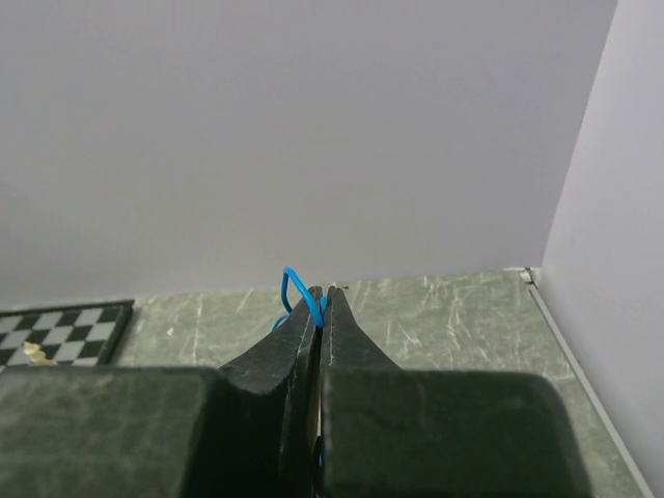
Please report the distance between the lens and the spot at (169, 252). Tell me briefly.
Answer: Roughly 0.695 meters.
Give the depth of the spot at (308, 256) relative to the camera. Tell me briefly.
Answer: Its depth is about 0.703 meters.
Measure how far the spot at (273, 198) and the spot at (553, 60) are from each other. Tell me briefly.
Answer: Somewhere around 0.427 meters.
